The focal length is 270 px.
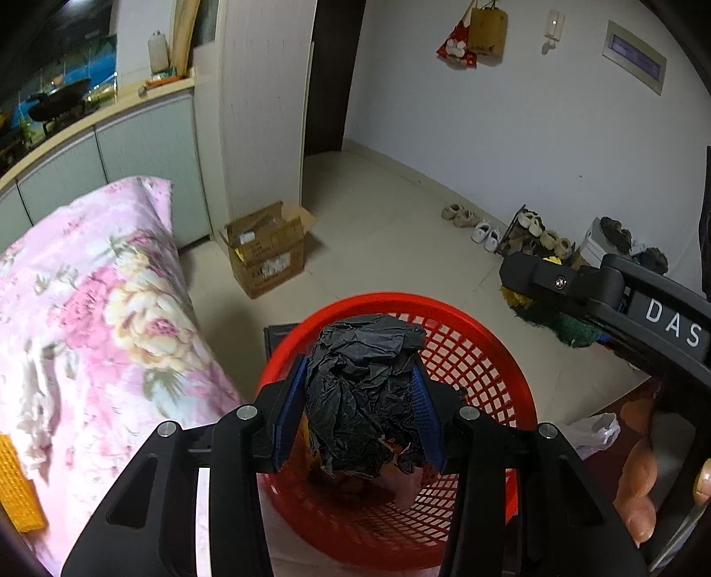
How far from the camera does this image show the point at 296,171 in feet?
3.11

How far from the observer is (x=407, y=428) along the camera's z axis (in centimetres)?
9.6

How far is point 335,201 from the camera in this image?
1508 mm

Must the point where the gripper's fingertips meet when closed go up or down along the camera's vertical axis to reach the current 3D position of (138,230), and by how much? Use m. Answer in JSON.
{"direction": "up", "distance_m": 0.102}

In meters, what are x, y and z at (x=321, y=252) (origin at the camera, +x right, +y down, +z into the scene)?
(-0.151, -0.188, 1.206)

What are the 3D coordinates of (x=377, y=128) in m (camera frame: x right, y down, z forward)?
(0.169, -1.278, 1.815)

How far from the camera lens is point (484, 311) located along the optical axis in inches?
44.36

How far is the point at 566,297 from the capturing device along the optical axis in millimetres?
77

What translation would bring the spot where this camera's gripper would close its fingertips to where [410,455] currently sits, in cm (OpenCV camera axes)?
(2.2, 2.9, -3.7)

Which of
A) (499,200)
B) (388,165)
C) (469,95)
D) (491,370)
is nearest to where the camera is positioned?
(491,370)

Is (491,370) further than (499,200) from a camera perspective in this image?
No

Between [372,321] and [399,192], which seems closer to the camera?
[372,321]

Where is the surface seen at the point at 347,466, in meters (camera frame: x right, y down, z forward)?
(-0.003, 0.066, 0.090)

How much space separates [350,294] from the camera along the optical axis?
1.08m

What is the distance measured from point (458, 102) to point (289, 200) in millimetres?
1230

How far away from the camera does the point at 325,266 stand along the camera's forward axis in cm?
115.5

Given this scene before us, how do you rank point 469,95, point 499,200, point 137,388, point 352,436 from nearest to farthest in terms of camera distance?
point 352,436, point 137,388, point 469,95, point 499,200

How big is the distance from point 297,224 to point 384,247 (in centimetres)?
49.9

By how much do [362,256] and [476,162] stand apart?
1.00 metres

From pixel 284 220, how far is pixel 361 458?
1.00 m

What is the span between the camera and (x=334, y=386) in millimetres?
101

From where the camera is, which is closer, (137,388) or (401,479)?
(137,388)

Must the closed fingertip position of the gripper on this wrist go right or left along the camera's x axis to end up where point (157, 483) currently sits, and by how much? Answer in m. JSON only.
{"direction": "left", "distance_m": 0.047}

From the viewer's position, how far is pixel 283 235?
3.009ft

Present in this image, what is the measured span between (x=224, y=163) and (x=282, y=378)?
806mm

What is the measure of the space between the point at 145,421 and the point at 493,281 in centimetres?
143.2

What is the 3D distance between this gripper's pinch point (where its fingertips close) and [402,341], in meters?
0.04
